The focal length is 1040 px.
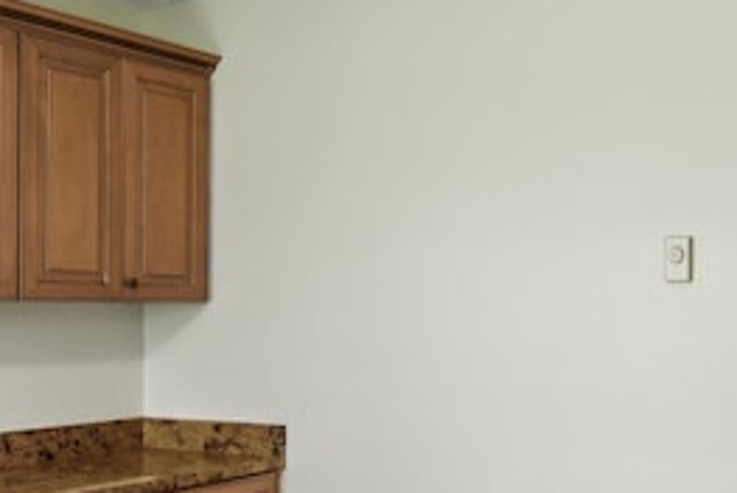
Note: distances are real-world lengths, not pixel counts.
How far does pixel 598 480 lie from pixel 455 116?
1190 millimetres

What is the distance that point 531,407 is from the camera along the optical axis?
3026mm

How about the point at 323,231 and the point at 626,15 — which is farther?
the point at 323,231

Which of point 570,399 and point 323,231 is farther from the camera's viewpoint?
point 323,231

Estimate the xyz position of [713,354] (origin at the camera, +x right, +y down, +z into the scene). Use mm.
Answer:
(928, 290, 2694)

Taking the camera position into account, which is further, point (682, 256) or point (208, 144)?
point (208, 144)

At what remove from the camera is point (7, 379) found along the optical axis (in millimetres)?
3592

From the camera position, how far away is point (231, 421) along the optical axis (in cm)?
374

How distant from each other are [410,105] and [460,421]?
3.33 ft

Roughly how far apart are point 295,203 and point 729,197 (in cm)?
152

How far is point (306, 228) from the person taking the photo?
3.58 meters

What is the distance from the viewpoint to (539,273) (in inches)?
119

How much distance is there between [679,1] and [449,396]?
135 cm

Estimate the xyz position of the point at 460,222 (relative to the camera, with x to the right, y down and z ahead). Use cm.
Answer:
(29, -7, 320)

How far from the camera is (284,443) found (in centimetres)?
359

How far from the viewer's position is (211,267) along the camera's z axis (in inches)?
151

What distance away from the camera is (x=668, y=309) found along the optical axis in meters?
2.78

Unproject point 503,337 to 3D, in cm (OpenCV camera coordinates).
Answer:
(41, 27, 309)

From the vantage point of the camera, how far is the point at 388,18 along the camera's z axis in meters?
3.40

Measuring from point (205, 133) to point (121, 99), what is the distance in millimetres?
367

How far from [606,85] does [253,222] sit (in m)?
1.39
